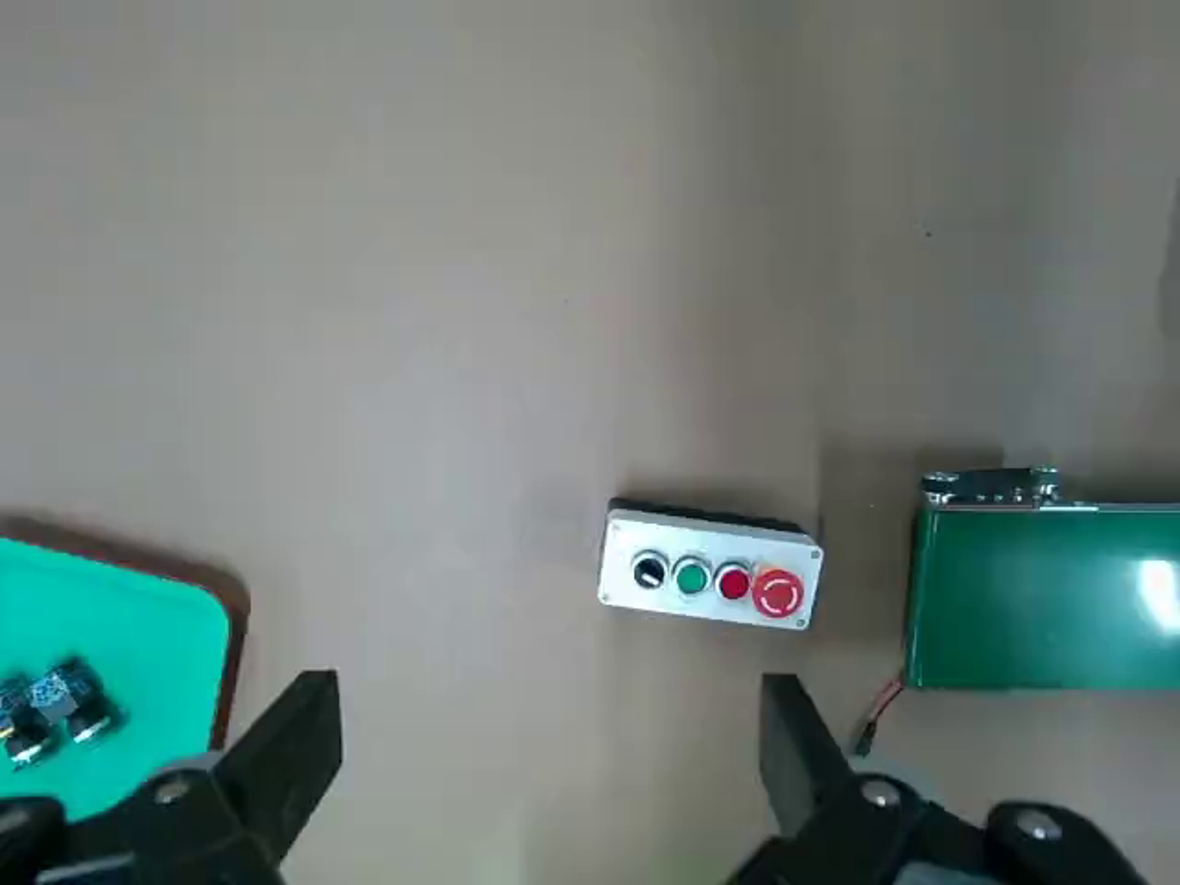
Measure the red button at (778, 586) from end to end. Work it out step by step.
True size ~ 3.8 cm
Opposite edges: (778, 568), (778, 618)
Size in the image = 618 - 568 = 50 px
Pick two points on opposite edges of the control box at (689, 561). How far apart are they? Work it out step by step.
True size ~ 16.9 cm
Opposite edges: (603, 550), (817, 579)
Size in the image = sqrt((817 - 603)**2 + (579 - 550)**2) = 216 px
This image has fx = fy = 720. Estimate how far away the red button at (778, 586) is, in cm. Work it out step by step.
Distance from the camera = focal length * true size / size in the image = 720 * 3.8 / 50 = 54.7 cm
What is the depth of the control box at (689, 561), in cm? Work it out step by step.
Distance from the camera = focal length * true size / size in the image = 720 * 16.9 / 216 = 56.3 cm
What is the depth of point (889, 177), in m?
0.570
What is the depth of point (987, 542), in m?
0.560
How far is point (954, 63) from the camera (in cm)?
55.4
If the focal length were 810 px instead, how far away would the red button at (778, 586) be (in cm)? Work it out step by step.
Distance from the camera = focal length * true size / size in the image = 810 * 3.8 / 50 = 61.6 cm
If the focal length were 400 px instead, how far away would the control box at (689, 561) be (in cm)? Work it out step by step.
Distance from the camera = focal length * true size / size in the image = 400 * 16.9 / 216 = 31.3 cm
